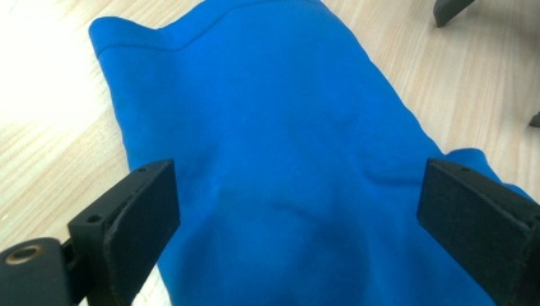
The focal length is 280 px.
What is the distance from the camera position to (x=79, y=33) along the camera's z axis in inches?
7.24

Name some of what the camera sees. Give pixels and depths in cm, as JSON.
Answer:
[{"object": "blue cloth", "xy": [287, 158], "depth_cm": 12.3}]

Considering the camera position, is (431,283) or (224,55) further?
(224,55)

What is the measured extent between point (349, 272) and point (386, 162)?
0.055 m

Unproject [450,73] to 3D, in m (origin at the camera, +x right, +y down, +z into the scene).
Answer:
(0.123, -0.055, 0.187)

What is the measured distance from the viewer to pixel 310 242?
0.102 meters

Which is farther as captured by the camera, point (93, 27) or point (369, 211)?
point (93, 27)

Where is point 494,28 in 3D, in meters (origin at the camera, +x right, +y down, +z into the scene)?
(0.173, -0.096, 0.212)

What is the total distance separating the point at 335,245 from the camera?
10.4cm

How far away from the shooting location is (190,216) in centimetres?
10.8

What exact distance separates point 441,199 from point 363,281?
4.0cm

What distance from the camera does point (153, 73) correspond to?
0.491 ft

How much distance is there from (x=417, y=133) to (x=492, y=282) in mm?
85

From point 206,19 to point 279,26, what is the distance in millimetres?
48

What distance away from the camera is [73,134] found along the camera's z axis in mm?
149

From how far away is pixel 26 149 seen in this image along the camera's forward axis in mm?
143

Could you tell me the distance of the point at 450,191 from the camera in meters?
0.080

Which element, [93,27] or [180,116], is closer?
[180,116]
